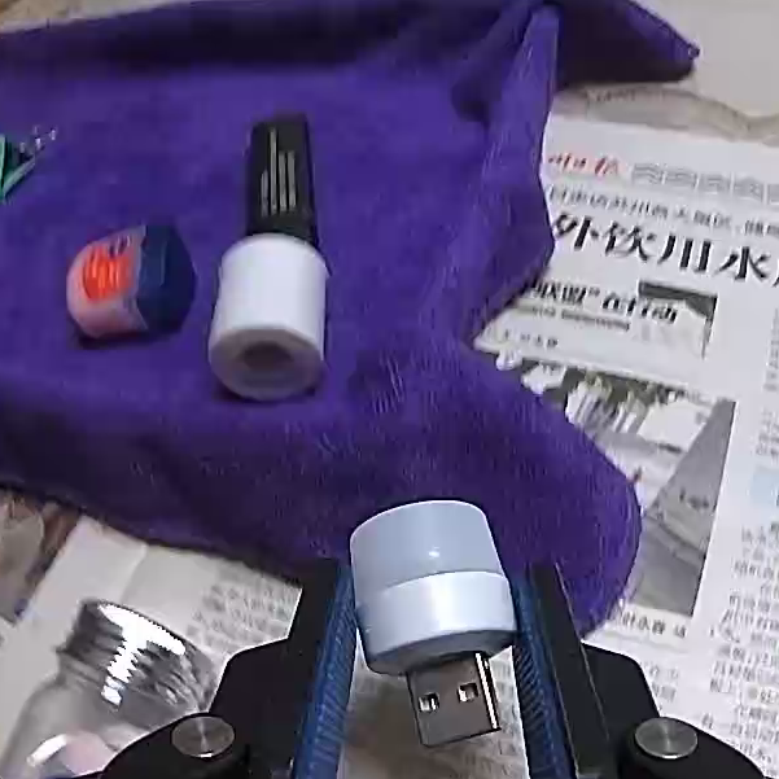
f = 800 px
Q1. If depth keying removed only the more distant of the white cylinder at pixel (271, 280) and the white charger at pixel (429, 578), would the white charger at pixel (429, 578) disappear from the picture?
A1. no

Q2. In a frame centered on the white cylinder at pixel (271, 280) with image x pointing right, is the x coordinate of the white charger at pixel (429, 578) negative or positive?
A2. positive

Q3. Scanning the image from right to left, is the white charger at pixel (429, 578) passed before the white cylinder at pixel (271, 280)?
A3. yes

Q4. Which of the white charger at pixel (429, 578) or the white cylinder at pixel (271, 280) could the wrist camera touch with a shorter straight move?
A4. the white charger

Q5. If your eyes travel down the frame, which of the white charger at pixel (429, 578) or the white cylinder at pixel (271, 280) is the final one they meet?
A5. the white charger

